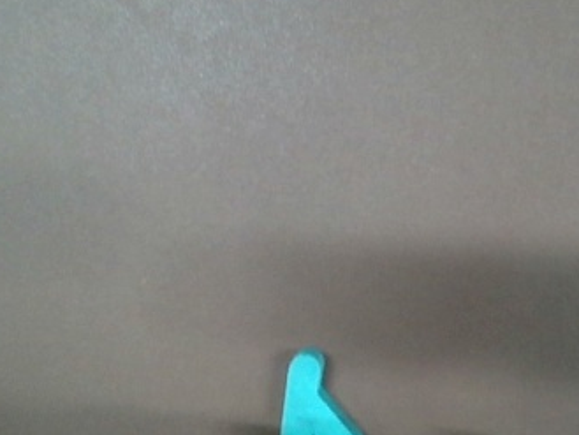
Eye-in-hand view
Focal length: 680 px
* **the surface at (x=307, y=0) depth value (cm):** 18.2
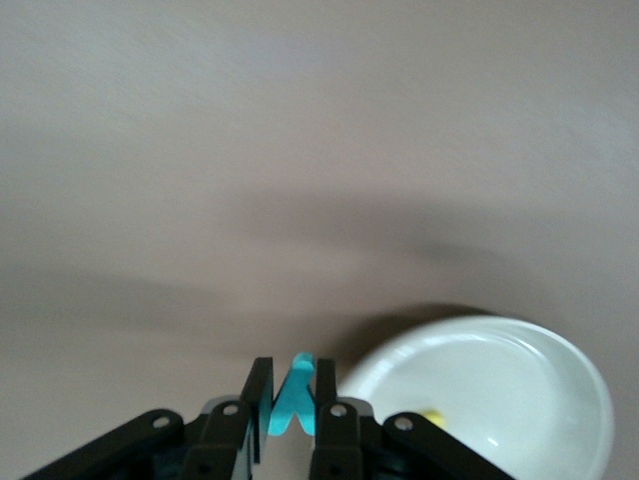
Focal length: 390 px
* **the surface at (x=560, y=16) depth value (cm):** 21.8
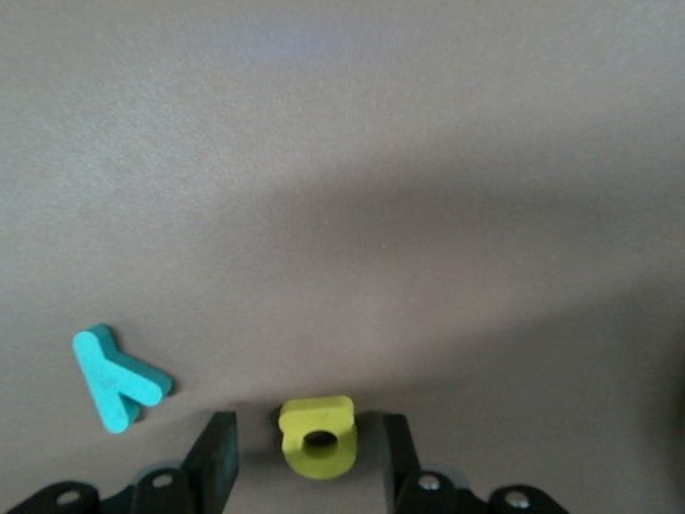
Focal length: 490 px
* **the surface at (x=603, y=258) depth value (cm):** 15.2
